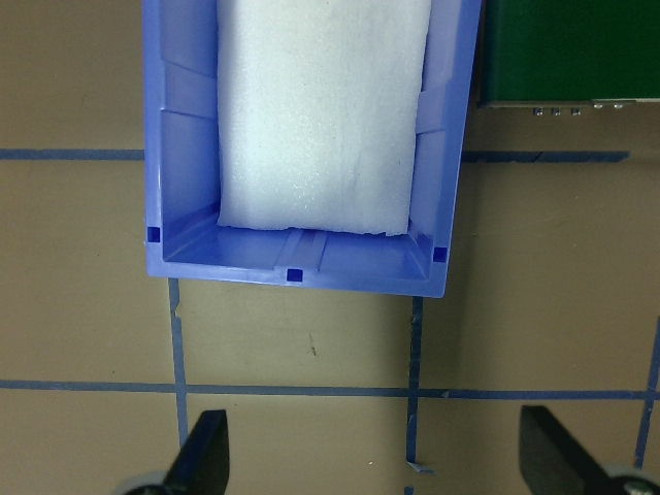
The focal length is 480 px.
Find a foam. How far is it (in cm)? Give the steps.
Pixel: (320, 76)
Edge pixels: (219, 117), (415, 117)
Span in pixels = 415 - 219 = 196 px
Real span: about 16.0 cm
Depth = focal length * real span / span in pixels = 480 * 16.0 / 196 = 39.2 cm
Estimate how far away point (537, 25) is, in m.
0.34
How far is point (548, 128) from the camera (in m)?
0.42
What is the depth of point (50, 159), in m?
0.44
